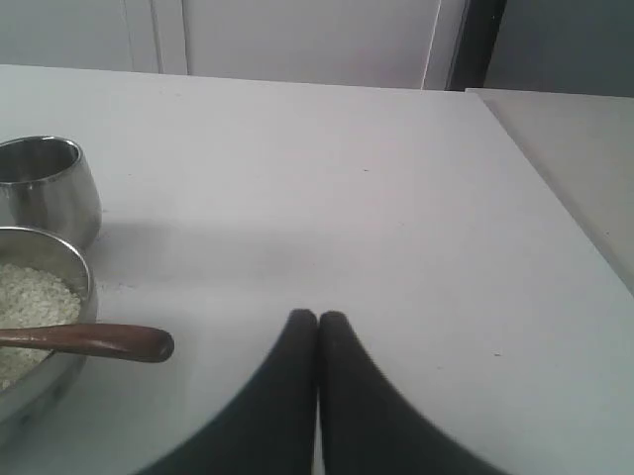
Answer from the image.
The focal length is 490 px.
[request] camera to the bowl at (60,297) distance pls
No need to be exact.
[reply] 29 cm
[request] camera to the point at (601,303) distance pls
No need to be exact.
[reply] 39 cm
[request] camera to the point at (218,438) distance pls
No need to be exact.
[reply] 7 cm
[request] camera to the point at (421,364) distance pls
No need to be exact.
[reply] 33 cm
